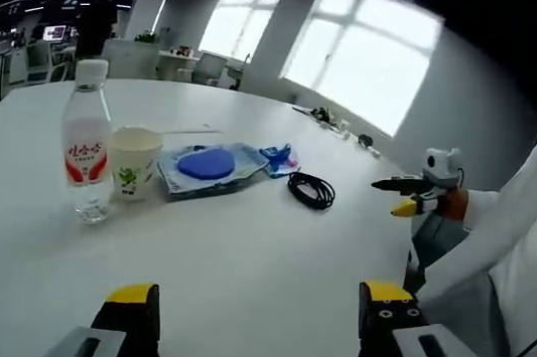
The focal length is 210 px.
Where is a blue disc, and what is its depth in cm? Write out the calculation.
Location: (208, 165)
Endpoints: (177, 163), (234, 163)
Size in the image = 234 - 177 = 57 px
Physical size ~ 10.2 cm
Depth = focal length * physical size / size in the image = 210 * 10.2 / 57 = 37.6 cm
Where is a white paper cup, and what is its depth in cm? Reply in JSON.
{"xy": [134, 163], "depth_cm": 21.1}
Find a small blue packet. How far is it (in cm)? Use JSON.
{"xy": [279, 155], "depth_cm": 50.4}
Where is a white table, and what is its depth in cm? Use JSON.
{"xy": [264, 254], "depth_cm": 26.8}
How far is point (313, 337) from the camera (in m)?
0.190
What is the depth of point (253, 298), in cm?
21.0
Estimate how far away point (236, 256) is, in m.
0.249
